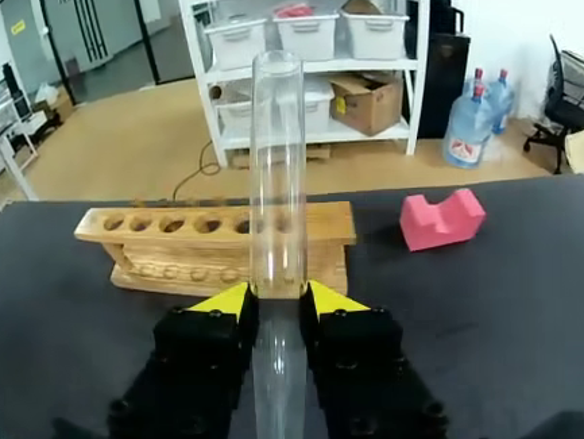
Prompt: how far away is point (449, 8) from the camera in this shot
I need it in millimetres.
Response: Approx. 1134 mm

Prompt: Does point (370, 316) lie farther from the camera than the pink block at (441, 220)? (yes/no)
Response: No

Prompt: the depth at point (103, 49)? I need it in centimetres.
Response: Approx. 249.8 cm

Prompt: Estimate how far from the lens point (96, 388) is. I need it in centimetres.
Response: Approx. 18.4 cm

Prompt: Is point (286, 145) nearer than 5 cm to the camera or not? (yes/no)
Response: No

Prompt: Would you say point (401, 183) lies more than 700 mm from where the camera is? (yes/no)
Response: Yes

